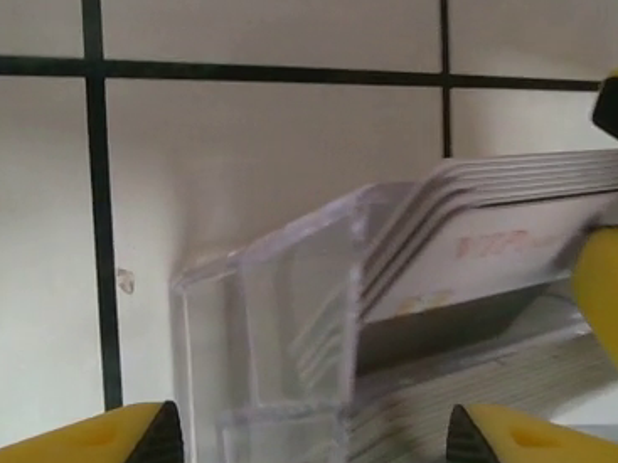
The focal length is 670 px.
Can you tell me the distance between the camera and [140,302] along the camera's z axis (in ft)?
0.47

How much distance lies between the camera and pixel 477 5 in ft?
0.63

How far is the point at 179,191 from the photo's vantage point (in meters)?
0.15

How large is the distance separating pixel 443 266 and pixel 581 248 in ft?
0.11

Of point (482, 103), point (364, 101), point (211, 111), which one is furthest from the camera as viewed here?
point (482, 103)

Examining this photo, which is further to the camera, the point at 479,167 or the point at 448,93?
the point at 448,93

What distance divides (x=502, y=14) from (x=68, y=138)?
0.14m

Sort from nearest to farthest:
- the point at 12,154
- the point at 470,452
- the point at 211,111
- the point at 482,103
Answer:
the point at 470,452 → the point at 12,154 → the point at 211,111 → the point at 482,103

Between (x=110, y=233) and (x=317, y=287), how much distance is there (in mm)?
50

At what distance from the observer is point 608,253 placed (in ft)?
0.38

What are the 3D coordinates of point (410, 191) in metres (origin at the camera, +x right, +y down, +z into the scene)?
(0.015, -0.006, 0.097)

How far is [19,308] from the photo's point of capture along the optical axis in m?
0.13

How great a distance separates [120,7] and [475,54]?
10.7 cm

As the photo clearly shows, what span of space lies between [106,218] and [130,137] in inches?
0.69

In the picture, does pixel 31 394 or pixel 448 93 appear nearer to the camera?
pixel 31 394

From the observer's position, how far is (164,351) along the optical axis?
0.15m

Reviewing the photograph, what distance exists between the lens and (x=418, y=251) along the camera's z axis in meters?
0.10

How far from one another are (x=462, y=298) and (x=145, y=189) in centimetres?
6.9

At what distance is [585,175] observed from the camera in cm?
10.7

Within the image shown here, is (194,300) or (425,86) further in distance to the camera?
(425,86)

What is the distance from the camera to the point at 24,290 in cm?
12.9

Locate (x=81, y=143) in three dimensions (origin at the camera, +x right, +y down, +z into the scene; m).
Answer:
(-0.046, -0.018, 0.133)

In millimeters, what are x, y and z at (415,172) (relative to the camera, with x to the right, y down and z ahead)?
(29, -16, 185)
